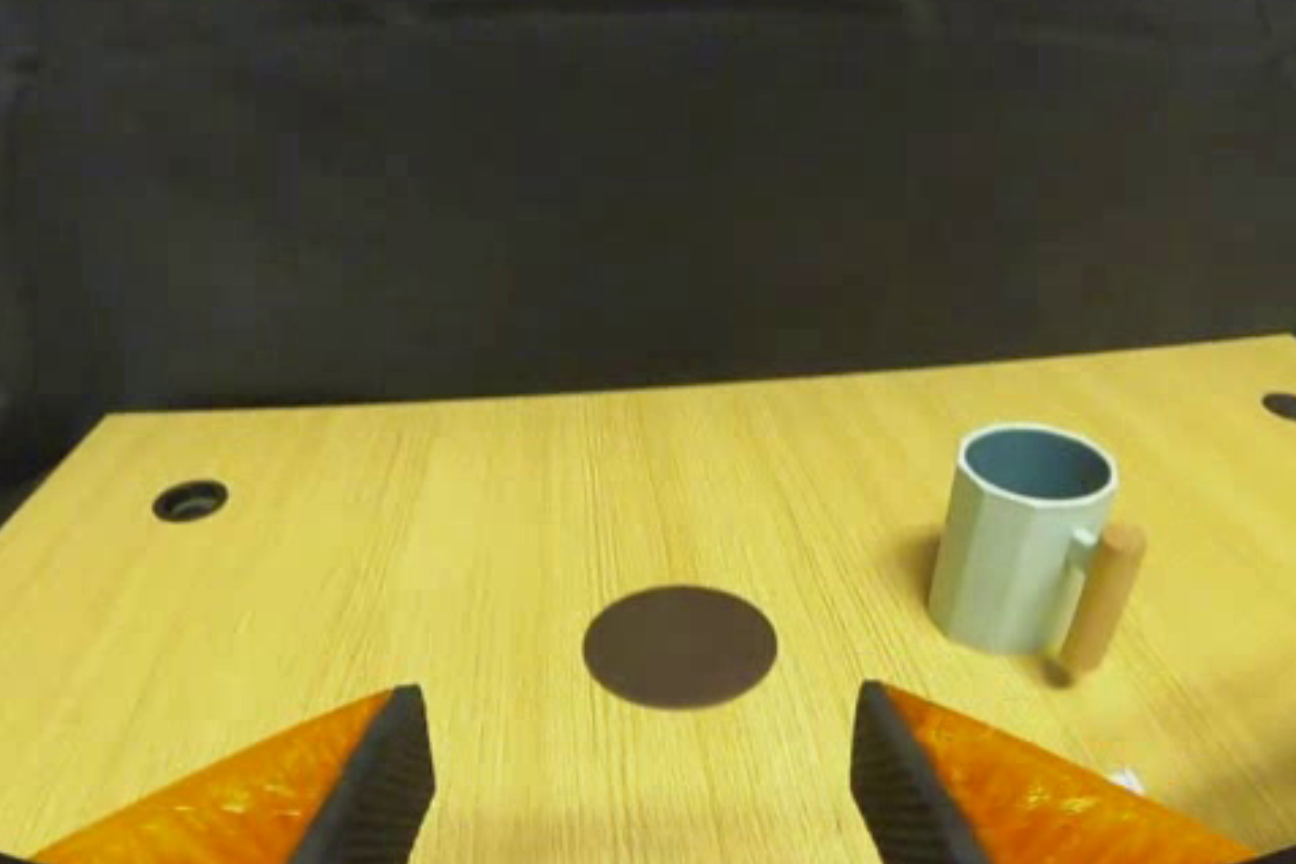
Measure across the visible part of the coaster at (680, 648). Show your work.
True size ≈ 9.2 cm
Opposite edges: (582, 648), (778, 648)
Size in the image = 778 - 582 = 196 px
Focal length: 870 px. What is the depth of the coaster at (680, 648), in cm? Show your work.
Distance from the camera = focal length · true size / size in the image = 870 · 9.2 / 196 = 40.8 cm
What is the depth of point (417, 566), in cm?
44.7
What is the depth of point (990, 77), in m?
0.565
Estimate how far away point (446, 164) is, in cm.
56.5
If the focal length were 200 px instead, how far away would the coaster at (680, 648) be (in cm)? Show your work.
Distance from the camera = focal length · true size / size in the image = 200 · 9.2 / 196 = 9.4 cm
